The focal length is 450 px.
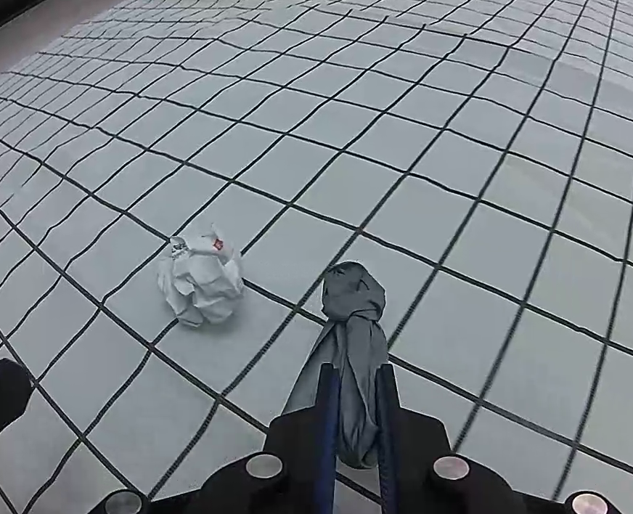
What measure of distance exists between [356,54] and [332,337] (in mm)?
259

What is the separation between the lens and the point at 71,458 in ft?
0.458

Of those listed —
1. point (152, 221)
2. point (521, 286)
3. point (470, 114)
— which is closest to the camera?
point (521, 286)

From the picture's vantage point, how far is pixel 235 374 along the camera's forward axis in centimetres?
15.8

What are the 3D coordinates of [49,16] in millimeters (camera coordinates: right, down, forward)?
(-848, -754, 1061)

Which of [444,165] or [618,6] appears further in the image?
[618,6]

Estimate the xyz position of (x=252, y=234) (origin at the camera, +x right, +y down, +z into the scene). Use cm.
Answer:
(-3.0, -1.0, 20.3)

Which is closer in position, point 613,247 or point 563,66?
point 613,247

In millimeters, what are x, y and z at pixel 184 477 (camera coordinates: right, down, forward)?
(-46, 74, 134)

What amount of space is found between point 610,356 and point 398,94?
20.3cm

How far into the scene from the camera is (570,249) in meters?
0.178

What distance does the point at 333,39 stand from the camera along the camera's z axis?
34.3 centimetres

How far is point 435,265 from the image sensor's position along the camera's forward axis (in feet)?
0.594

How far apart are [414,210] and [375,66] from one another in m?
0.154

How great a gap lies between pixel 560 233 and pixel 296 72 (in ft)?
0.710

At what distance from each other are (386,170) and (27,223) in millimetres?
217

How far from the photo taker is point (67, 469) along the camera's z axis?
0.449 feet

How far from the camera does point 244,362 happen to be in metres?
0.161

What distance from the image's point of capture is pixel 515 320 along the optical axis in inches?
6.28

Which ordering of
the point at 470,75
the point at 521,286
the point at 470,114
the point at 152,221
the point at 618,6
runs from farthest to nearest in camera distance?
1. the point at 618,6
2. the point at 470,75
3. the point at 470,114
4. the point at 152,221
5. the point at 521,286

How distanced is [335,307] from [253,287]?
0.055 metres

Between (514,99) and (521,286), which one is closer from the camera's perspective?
(521,286)

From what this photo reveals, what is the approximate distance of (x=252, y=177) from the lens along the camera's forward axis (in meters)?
0.231
